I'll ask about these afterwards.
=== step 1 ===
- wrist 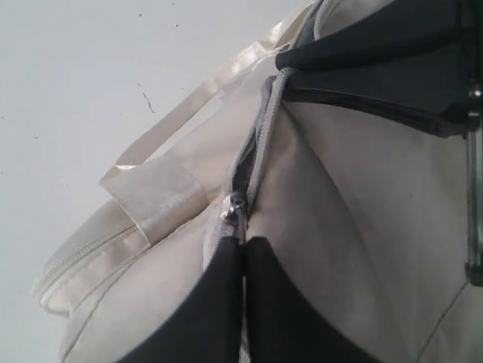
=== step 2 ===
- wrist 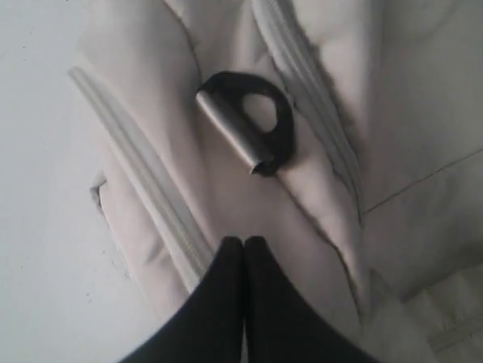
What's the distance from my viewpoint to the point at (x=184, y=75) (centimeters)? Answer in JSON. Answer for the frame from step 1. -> {"value_cm": 46.5}
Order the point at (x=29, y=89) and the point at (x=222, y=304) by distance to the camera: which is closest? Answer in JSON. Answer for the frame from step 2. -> {"value": "point at (x=222, y=304)"}
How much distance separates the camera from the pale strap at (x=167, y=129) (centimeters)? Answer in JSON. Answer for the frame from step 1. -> {"value_cm": 43.9}
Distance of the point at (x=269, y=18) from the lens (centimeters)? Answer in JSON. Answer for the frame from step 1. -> {"value_cm": 49.2}
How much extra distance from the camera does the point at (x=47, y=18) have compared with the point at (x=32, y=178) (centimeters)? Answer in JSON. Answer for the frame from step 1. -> {"value_cm": 7.2}
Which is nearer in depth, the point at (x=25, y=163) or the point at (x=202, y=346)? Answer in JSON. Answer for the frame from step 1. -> {"value": "point at (x=202, y=346)"}
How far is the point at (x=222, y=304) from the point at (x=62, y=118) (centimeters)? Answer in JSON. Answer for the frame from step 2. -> {"value_cm": 36.3}
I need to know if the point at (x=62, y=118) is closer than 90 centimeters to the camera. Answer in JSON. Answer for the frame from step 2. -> {"value": true}
